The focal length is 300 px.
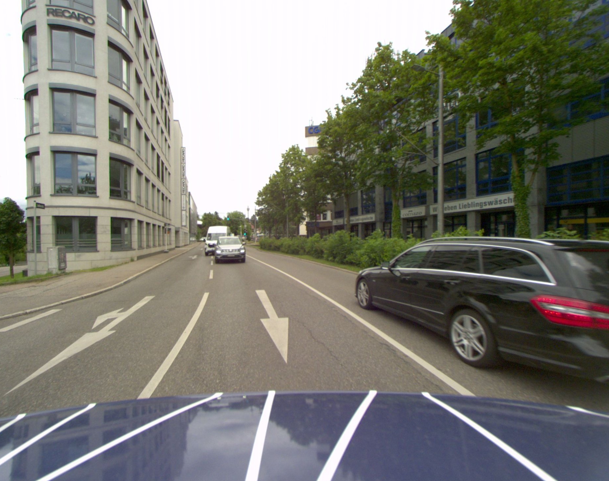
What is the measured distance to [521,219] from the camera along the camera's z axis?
13.2 meters

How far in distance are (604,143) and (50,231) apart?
89.2ft

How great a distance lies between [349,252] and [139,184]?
53.2ft

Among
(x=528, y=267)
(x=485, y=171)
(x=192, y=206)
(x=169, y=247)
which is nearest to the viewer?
(x=528, y=267)

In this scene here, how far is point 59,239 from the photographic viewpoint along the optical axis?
592 inches

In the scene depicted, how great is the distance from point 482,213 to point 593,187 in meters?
7.84

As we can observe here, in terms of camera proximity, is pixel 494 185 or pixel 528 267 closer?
pixel 528 267

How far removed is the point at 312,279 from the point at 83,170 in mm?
18955

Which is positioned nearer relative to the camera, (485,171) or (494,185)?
(494,185)

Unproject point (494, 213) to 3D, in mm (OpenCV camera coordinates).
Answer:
(12918, -1883, 22473)

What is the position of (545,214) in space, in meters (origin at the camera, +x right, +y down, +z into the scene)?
(12.25, -1.33, 17.05)

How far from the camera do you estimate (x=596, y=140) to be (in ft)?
49.8

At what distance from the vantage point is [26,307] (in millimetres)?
6908

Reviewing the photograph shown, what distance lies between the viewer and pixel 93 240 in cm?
1582

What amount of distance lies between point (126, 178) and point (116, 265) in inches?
232

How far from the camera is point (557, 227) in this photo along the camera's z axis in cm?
1874

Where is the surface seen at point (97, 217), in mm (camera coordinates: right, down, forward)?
(-11806, -1285, 15761)

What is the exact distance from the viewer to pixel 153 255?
943 inches

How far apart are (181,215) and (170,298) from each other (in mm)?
42552

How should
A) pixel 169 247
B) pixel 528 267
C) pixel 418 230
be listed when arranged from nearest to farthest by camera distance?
pixel 528 267 → pixel 418 230 → pixel 169 247

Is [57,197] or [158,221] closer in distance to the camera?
[57,197]

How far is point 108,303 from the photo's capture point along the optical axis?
751 cm

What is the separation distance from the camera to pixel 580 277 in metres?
2.82
